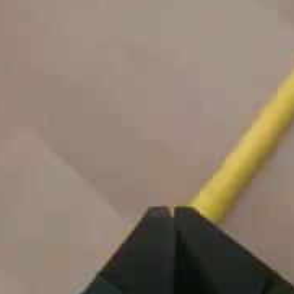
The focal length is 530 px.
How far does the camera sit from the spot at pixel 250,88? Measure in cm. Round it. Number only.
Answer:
19
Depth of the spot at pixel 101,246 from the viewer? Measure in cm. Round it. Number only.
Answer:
20
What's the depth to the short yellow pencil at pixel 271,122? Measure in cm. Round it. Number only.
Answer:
19
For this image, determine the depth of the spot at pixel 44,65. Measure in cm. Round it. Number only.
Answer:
22
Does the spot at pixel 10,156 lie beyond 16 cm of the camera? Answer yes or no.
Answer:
Yes
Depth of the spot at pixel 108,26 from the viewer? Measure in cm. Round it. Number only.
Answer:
21
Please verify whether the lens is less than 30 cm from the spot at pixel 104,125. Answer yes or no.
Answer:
Yes
